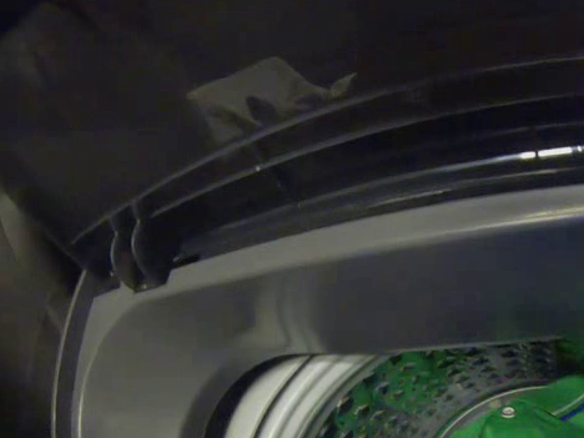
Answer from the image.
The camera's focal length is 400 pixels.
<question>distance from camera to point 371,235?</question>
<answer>0.108 meters.</answer>
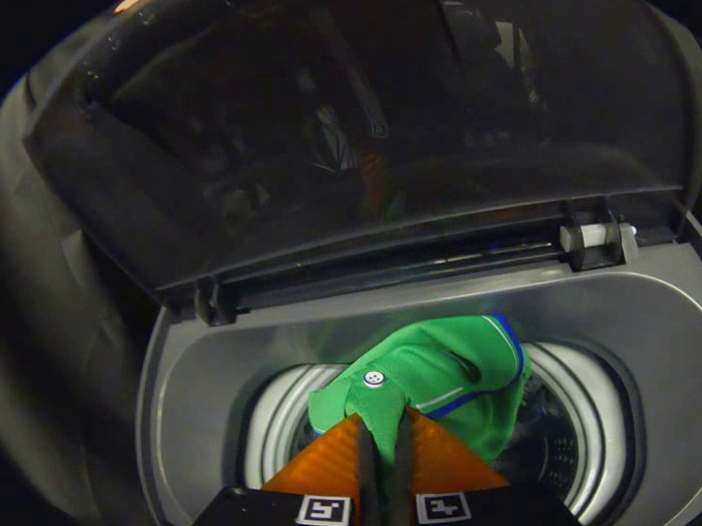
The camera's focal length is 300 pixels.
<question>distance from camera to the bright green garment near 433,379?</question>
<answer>0.134 meters.</answer>
